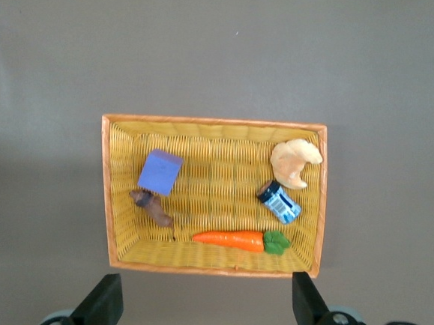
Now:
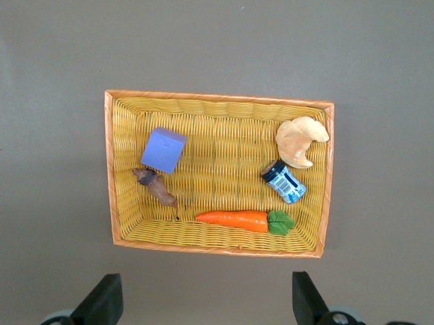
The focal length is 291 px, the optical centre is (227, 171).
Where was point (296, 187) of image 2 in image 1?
[291, 208]
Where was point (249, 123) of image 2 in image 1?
[244, 144]
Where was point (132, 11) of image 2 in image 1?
[129, 37]
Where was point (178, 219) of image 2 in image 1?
[174, 239]
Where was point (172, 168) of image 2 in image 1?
[168, 190]
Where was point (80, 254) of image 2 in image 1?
[76, 275]
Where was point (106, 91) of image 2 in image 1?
[104, 115]
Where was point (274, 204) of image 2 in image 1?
[270, 224]
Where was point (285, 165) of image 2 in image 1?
[280, 186]
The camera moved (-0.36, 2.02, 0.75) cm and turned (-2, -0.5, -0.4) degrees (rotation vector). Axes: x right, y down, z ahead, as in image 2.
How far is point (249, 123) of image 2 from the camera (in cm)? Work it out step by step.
In image 1: (244, 144)
Lens distortion: small
Without the rotation = (244, 144) rotated by (2, 0.5, 0.4) degrees = (247, 134)
Parallax in y = 134 - 123 = 11 px
Pixels from centre = 134 - 171 = -37 px
Depth = (focal length * move down - pixels from centre * move ahead) / parallax = (291 * 2.02 - (-37) * 0.75) / 11 = (587.82 - (-27.75)) / 11 = 615.57 / 11 = 56.0 cm
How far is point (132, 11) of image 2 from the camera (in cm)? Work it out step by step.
In image 1: (129, 37)
Lens distortion: small
Without the rotation = (129, 37) rotated by (2, 0.5, 0.4) degrees = (131, 24)
Parallax in y = 24 - 11 = 13 px
Pixels from centre = 24 - 171 = -147 px
Depth = (focal length * move down - pixels from centre * move ahead) / parallax = (291 * 2.02 - (-147) * 0.75) / 13 = (587.82 - (-110.25)) / 13 = 698.07 / 13 = 53.7 cm
